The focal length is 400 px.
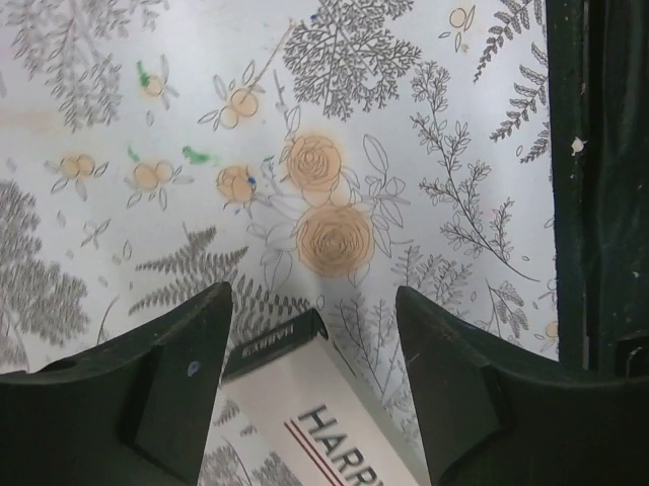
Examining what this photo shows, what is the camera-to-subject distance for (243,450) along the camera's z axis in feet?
0.83

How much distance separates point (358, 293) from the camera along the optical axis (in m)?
0.22

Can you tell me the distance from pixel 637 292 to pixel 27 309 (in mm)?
343

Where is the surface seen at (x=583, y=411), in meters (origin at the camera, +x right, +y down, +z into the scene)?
(0.032, 0.020, 0.046)

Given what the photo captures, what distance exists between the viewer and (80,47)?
17.5cm

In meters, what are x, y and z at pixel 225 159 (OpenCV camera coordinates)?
(-0.044, -0.042, 0.193)

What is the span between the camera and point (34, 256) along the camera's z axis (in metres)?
0.21

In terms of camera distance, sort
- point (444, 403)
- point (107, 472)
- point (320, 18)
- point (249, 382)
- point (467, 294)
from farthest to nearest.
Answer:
point (467, 294) → point (249, 382) → point (320, 18) → point (444, 403) → point (107, 472)

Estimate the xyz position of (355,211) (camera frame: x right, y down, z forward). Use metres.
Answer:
(0.020, -0.018, 0.202)

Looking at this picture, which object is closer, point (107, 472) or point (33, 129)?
point (107, 472)

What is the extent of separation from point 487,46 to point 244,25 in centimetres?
10.9

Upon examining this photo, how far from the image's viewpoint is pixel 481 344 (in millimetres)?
89

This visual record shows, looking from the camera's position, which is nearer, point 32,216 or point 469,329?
point 469,329

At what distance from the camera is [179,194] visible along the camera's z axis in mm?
198

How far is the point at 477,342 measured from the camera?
0.09 metres

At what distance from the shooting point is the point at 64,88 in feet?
0.59

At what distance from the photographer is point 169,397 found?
9.0cm

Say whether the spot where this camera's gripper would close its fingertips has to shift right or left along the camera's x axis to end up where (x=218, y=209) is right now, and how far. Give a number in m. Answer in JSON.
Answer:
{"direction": "left", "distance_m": 0.048}

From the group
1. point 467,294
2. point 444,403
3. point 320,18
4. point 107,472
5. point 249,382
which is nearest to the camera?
point 107,472

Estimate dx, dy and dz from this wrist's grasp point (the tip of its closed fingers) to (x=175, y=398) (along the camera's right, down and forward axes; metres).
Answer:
(-0.032, 0.018, -0.056)

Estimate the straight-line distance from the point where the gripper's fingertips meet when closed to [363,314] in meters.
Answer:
0.08

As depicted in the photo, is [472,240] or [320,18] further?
[472,240]

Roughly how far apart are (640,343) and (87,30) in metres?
0.34

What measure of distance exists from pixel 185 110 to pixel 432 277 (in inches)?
5.94

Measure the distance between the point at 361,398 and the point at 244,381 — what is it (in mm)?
60

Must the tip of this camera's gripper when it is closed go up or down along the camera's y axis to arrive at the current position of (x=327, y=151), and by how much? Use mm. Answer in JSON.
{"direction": "up", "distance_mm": 64}
